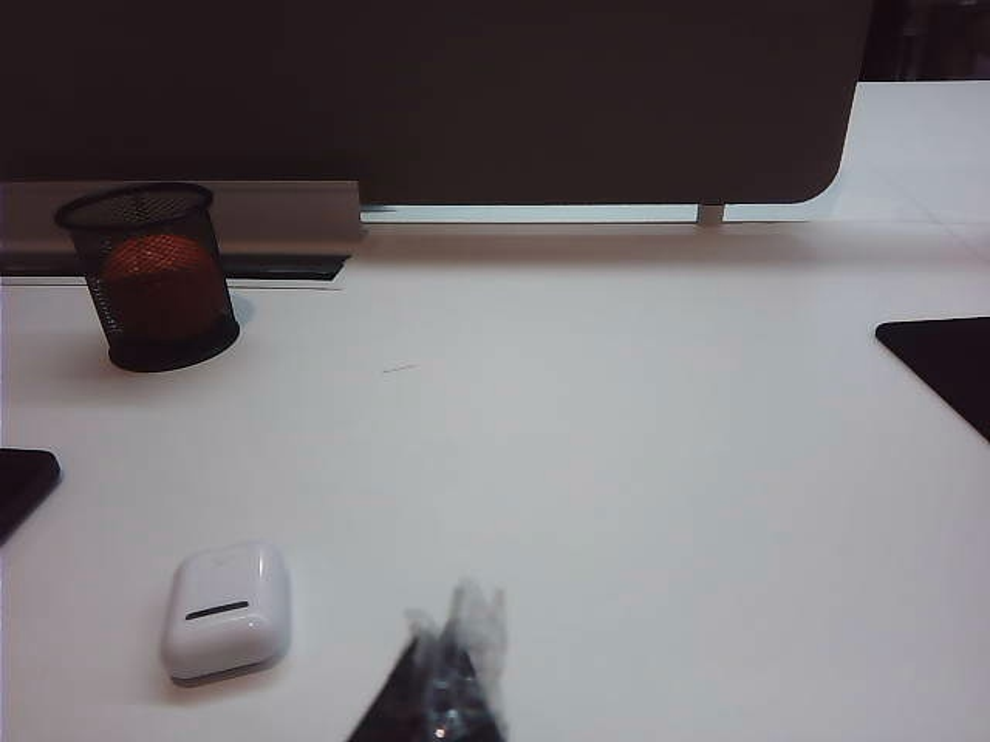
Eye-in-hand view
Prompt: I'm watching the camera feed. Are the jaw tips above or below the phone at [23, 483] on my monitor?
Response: In the picture, the jaw tips are below the phone at [23, 483].

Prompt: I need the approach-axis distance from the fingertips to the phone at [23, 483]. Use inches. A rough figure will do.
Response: About 8 in.

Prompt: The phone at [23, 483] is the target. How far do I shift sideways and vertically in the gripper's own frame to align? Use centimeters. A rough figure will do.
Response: It's 23 cm left and 15 cm down.

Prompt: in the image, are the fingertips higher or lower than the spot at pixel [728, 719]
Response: In the image, the fingertips appear higher than the spot at pixel [728, 719].

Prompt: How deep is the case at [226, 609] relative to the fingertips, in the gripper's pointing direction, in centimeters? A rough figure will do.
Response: 11 cm or so.

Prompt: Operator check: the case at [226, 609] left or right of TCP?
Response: Going by the photo, left.

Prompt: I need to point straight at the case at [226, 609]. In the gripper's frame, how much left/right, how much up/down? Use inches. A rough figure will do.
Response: You'd move 4 in left and 5 in down.

